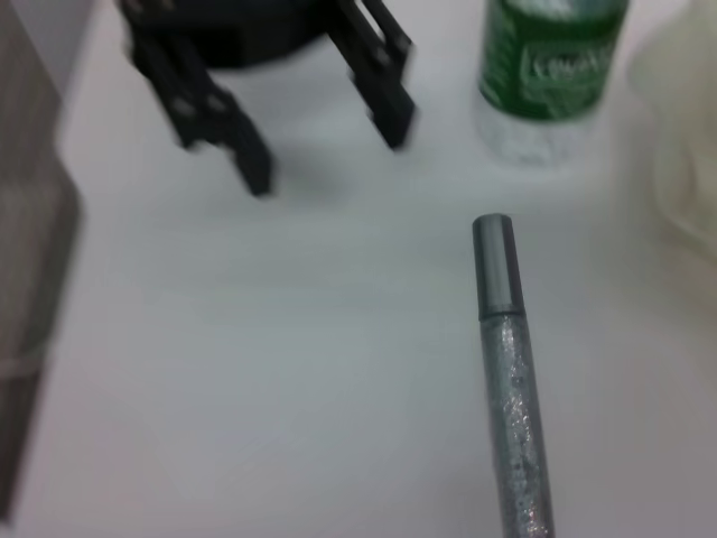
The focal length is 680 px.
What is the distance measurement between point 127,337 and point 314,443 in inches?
3.72

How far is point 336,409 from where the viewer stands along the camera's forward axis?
0.264 meters

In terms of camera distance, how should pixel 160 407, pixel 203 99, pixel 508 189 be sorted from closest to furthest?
1. pixel 203 99
2. pixel 160 407
3. pixel 508 189

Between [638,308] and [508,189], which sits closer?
[638,308]

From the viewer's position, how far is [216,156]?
1.139 feet

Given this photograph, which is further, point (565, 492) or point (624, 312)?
point (624, 312)

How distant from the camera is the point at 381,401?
0.872 ft

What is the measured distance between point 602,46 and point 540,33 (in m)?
0.027

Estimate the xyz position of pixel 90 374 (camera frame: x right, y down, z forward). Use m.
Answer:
(-0.112, 0.042, 0.278)

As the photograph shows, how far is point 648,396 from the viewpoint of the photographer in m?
0.262

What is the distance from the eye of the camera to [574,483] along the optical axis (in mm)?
244

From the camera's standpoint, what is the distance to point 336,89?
37.2cm

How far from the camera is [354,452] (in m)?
0.254

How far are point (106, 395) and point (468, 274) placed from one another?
15.8 cm

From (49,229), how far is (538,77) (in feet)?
3.179

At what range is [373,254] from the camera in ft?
1.009

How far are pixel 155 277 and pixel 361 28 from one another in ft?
0.461

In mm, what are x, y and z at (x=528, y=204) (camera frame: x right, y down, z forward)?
(76, -31, 321)

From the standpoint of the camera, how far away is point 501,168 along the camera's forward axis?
334mm

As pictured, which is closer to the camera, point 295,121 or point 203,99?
point 203,99

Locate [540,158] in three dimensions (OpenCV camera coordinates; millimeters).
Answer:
(83, -53, 324)

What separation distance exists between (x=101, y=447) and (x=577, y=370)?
0.187m

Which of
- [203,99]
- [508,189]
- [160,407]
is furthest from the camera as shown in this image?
[508,189]
